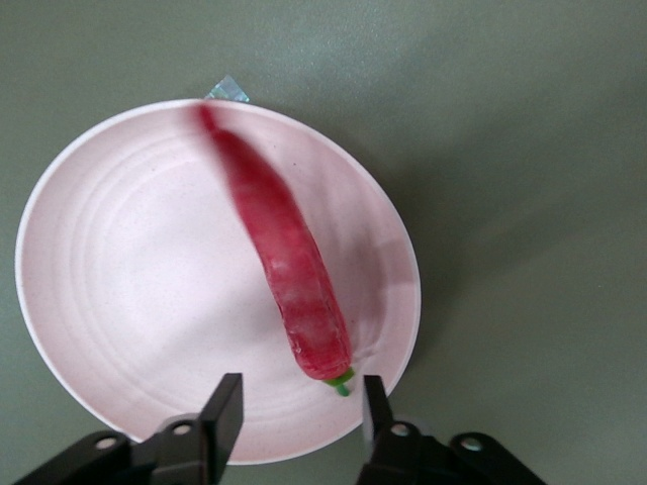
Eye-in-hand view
> how far should the hand go to the side and up or down to be in front of the pink plate at pixel (x=120, y=294)
Roughly is fine. Reply in plain English.
Pointing the fingers straight at the pink plate at pixel (x=120, y=294) calls for a shift of 0.10m left and 0.03m up.
> I need the approach-axis distance from the fingertips to the chili at pixel (x=283, y=269). Roughly is fine. Reply in plain English.
The approach-axis offset between the TCP and the chili at pixel (x=283, y=269) is 0.02m.
> Before grasping, in my camera's picture, do I need to go up or down to point straight at the chili at pixel (x=283, y=269)? Reply in plain English.
Judging by the wrist camera, the tool tip reaches alignment with the chili at pixel (x=283, y=269) by moving up.
> What is the lateral distance, with direction, from the gripper tips to the chili at pixel (x=283, y=269)? Roughly is fine. Reply in plain English.
To line the gripper up with the chili at pixel (x=283, y=269), it needs to move 0.01m left.
> I need the approach-axis distance from the fingertips to the pink plate at pixel (x=120, y=294). Roughly is fine. Reply in plain English.
Ignoring sideways offset, the pink plate at pixel (x=120, y=294) is ahead of the fingertips along the approach axis by 0.05m.
